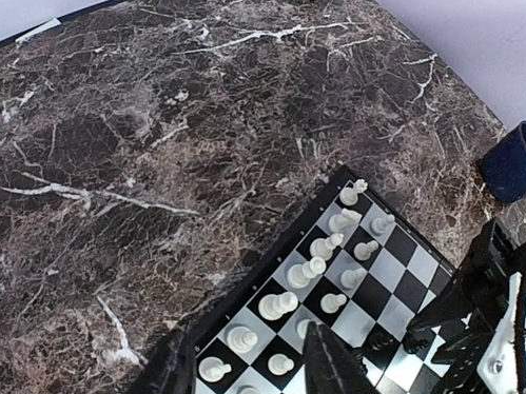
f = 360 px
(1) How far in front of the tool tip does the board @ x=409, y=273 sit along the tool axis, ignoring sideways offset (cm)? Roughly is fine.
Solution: 16cm
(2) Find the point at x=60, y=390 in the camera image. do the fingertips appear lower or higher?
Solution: higher
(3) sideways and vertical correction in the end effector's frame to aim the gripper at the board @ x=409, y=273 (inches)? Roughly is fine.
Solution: right by 6in; down by 5in
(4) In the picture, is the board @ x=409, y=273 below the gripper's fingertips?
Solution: no
